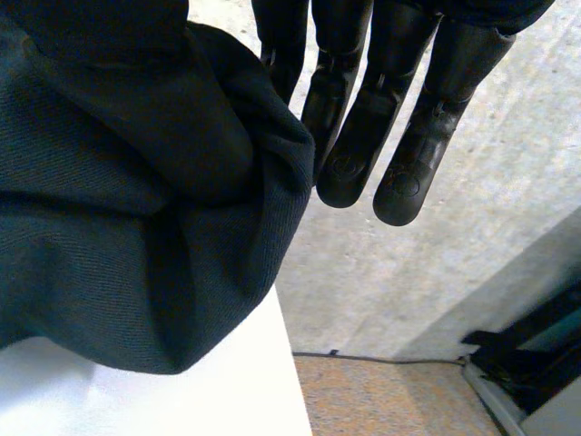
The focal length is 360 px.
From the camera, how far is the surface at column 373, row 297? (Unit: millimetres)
907
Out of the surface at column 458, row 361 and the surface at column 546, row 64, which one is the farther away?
surface at column 458, row 361
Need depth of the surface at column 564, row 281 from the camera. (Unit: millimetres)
1050
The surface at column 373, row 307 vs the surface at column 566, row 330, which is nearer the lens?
surface at column 373, row 307
